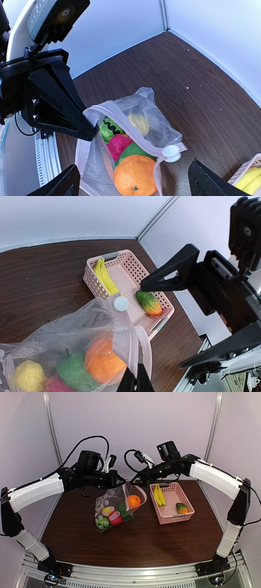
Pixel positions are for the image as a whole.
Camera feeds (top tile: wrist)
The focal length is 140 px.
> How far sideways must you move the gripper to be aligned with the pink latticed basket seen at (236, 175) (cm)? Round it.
25 cm right
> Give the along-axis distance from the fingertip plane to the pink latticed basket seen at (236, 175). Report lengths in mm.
About 78 mm
